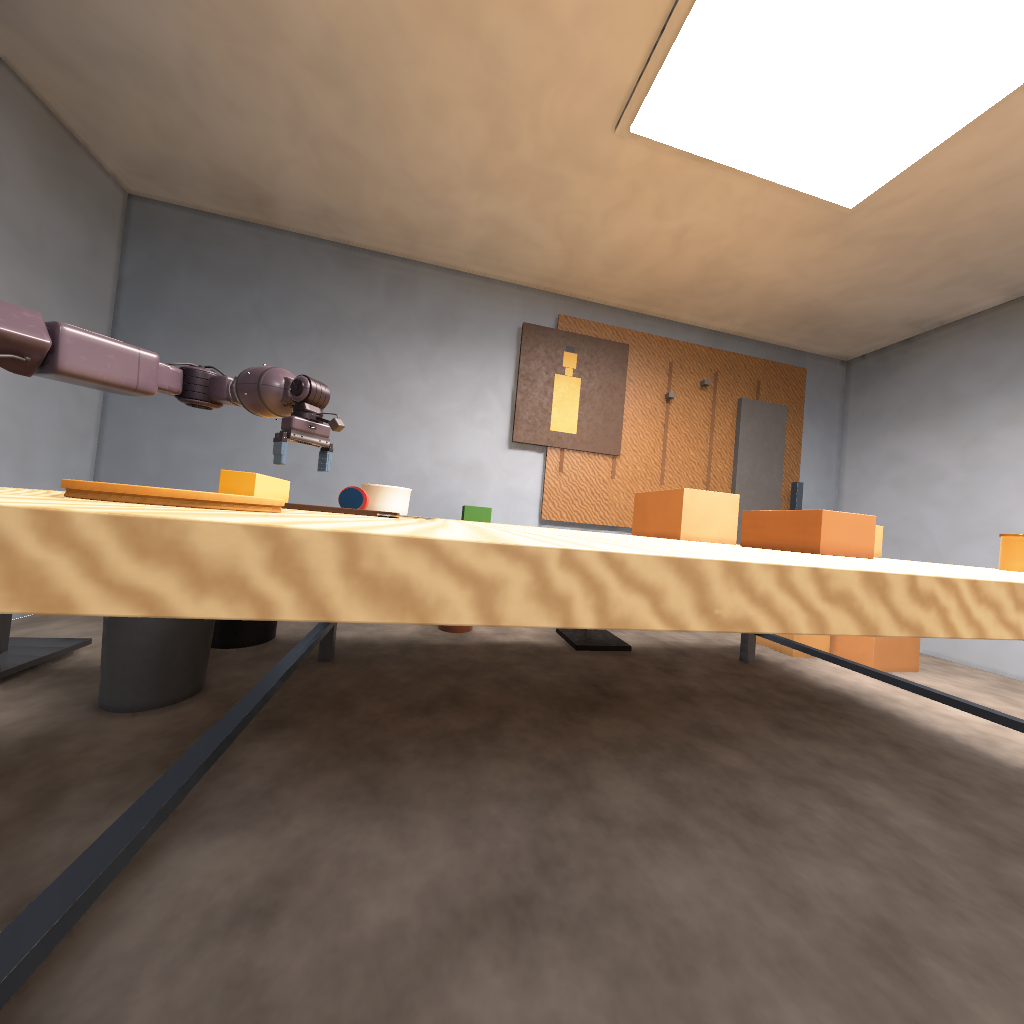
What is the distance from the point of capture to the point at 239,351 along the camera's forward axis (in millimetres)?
3034

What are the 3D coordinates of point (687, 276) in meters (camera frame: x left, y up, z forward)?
(-1.539, 2.065, 3.243)

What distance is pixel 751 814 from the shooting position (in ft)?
4.031

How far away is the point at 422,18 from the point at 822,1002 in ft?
11.658

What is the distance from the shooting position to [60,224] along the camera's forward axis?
94.85 inches

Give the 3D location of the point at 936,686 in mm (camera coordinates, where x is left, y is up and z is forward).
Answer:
(-3026, -1244, 2637)

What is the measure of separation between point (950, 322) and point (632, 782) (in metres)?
5.191

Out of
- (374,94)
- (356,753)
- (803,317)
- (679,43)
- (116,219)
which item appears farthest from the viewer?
(803,317)

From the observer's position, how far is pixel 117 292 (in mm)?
2856

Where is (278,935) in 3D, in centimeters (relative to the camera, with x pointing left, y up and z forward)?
(48.4, -87.7, 76.6)

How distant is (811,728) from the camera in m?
1.855

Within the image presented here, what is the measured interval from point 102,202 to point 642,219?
3918 millimetres

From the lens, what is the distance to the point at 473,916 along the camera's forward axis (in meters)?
0.836

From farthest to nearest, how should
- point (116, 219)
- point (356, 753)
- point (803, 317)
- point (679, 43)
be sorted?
point (803, 317)
point (116, 219)
point (679, 43)
point (356, 753)

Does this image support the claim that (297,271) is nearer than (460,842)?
No

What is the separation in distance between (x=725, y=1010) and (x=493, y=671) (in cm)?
158.8

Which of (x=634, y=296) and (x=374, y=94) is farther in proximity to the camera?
(x=634, y=296)

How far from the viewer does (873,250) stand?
2.790 m

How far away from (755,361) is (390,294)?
12.647ft

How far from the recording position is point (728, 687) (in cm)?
228.4

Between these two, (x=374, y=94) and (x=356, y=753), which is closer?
(x=356, y=753)

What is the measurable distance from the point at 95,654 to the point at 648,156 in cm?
422.4

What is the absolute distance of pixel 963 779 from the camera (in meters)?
1.534
